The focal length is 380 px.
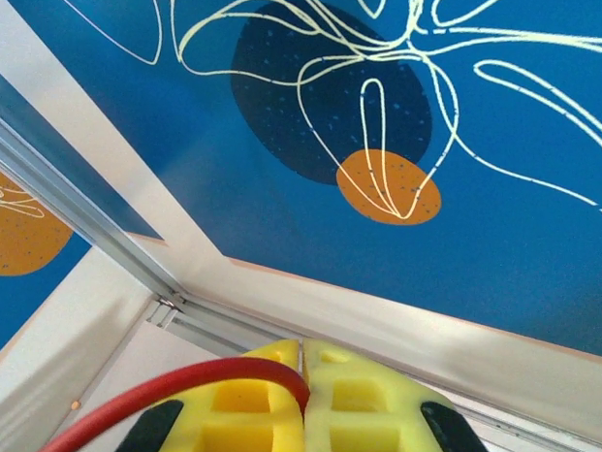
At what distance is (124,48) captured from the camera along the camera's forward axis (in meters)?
0.23

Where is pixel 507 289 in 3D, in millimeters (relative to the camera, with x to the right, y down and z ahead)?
(126, 39, 233)

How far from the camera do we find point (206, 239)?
0.42m

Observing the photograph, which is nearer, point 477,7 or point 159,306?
point 477,7

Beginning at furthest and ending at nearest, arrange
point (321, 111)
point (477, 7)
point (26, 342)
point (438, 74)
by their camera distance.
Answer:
point (26, 342), point (321, 111), point (438, 74), point (477, 7)

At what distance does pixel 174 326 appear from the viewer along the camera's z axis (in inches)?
22.82

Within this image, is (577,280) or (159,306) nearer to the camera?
(577,280)

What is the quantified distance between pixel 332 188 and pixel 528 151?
0.11 m

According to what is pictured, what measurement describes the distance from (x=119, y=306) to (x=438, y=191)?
56.6cm

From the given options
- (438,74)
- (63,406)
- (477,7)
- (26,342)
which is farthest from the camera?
(63,406)

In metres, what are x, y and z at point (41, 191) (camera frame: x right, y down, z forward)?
(-0.335, -0.044, 0.482)

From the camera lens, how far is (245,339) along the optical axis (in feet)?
1.68

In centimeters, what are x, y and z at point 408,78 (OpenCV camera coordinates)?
(4.4, -6.1, 15.5)

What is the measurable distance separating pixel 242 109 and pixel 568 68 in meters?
0.15

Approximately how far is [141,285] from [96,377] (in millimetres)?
152

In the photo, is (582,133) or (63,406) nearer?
(582,133)

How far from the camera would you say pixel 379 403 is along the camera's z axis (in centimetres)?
7.2

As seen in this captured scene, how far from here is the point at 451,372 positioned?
387mm

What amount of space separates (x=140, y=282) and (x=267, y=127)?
50.2cm

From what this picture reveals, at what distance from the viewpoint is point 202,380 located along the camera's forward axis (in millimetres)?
63

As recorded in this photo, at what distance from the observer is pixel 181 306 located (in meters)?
0.61

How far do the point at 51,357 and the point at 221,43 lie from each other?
0.54 m

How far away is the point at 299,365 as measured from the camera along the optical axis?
0.08 metres
